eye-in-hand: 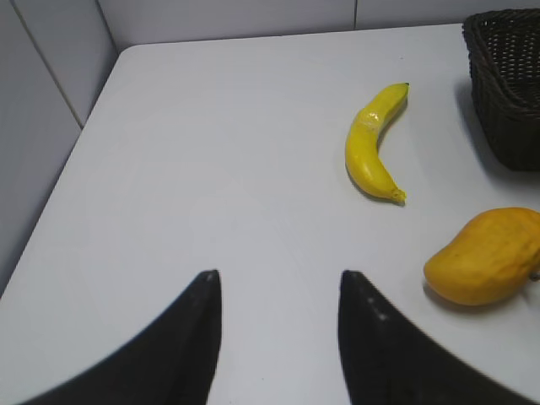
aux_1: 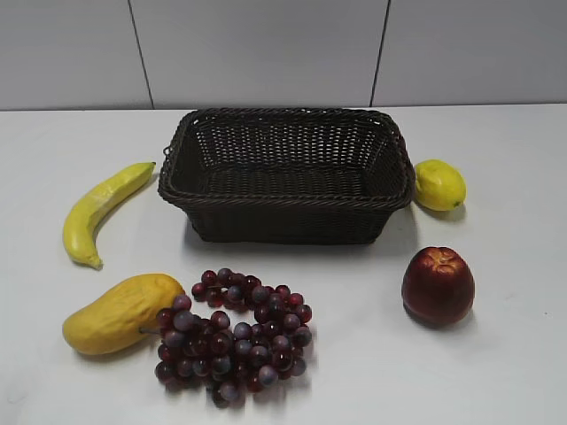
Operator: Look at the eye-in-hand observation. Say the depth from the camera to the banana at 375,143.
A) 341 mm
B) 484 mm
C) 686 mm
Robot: B
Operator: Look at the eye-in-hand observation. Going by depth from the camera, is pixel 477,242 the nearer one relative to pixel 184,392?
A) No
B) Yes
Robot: A
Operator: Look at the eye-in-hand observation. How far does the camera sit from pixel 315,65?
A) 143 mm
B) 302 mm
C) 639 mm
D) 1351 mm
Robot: C
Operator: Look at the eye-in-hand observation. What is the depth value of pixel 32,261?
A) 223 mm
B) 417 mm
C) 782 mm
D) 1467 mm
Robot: B
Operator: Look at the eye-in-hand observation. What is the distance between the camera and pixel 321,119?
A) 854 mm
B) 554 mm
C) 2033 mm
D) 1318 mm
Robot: B
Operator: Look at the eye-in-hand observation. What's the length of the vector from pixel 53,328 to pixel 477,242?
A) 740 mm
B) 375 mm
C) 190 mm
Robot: B
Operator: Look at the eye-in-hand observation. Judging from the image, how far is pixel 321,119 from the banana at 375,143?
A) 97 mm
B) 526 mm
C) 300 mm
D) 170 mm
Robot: A
